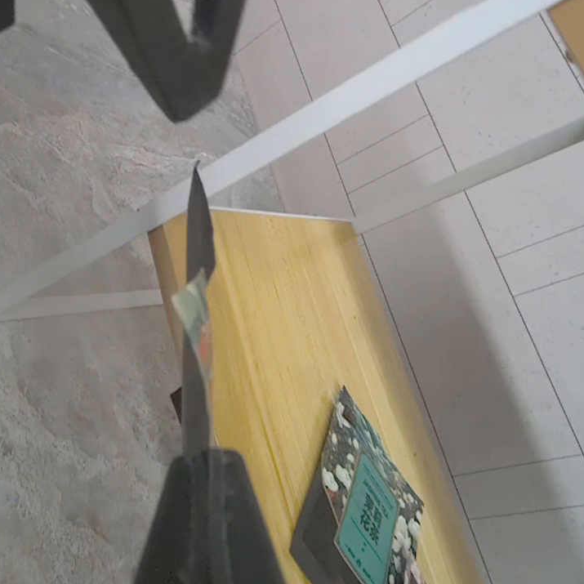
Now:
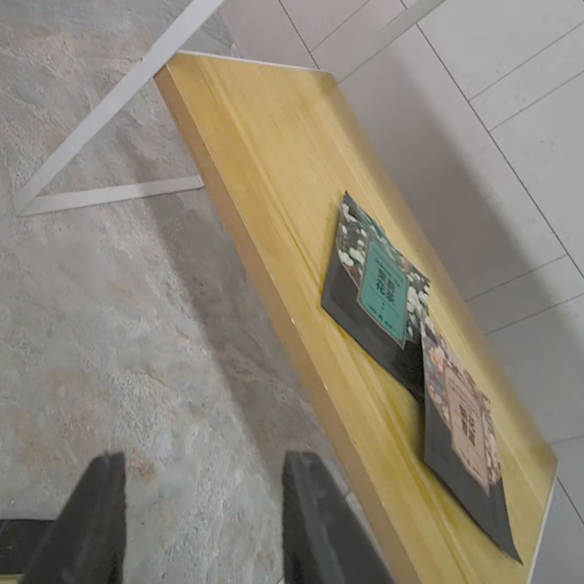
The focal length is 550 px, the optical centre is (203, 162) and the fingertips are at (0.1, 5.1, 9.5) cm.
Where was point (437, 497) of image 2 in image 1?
out of view
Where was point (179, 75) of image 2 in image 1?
[176, 237]
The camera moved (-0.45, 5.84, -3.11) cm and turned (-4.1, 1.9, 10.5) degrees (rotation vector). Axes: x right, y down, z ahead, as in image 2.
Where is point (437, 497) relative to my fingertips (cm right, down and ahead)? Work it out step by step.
Match in image 1: out of view, so can't triangulate
Depth by eye ≈ 24.9 cm
Right of the camera ≈ 10.7 cm
Down from the camera ≈ 14.1 cm
Offset = (right, down, depth) - fingertips = (10.7, 14.1, 24.9) - (0.1, 5.1, 9.5) = (10.6, 9.0, 15.4) cm
Between the fingers? no
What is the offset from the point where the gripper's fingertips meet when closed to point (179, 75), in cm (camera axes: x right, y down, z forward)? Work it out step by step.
Match in image 1: (176, 237)
Lens distortion: small, but non-square pixels can throw off triangulation
Depth by eye ≈ 28.7 cm
Right of the camera ≈ -1.3 cm
Down from the camera ≈ -4.2 cm
Offset = (right, down, depth) - fingertips = (-1.3, -4.2, 28.7) - (0.1, 5.1, 9.5) = (-1.4, -9.3, 19.2) cm
Between the fingers? no
